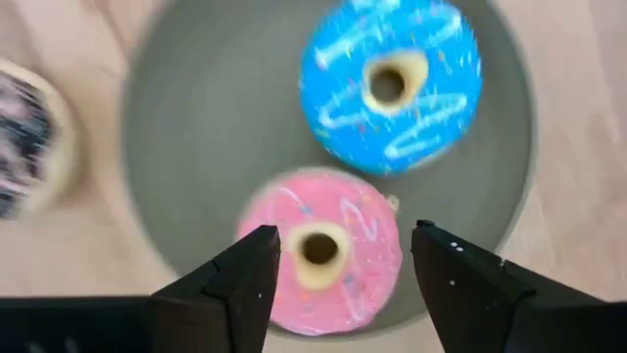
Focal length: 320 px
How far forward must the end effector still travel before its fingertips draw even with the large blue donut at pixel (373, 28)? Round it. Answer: Approx. 5 centimeters
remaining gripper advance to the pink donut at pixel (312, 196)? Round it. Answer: Approx. 4 centimeters
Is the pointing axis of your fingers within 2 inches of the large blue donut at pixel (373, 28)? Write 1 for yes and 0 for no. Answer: 0
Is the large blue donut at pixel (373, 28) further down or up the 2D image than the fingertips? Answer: Up
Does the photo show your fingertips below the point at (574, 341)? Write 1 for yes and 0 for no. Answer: 0
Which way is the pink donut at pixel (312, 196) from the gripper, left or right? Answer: Left
